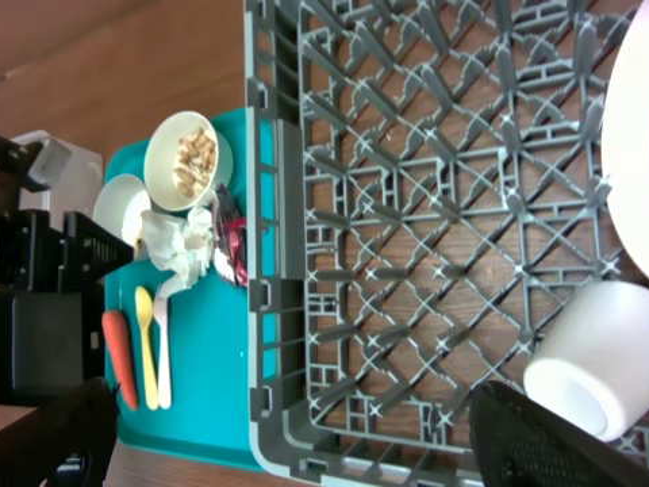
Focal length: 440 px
To get my fingers lined up with the white cup located at (618, 349), which way and how far do I move sideways?

0.186 metres right.

From the fingertips, how far forward (along the gripper axis) is the white cup located at (618, 349)?

~0.131 metres.

